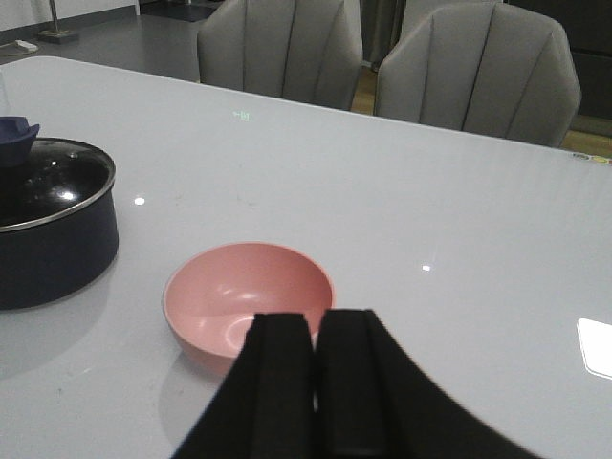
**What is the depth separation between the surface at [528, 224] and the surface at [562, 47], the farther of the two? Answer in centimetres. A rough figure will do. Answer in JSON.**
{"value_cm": 53}

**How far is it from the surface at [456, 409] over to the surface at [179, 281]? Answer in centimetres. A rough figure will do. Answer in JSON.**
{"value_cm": 34}

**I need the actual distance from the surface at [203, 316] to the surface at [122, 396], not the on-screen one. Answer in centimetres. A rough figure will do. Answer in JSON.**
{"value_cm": 8}

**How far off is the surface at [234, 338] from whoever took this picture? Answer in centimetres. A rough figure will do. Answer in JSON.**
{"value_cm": 40}

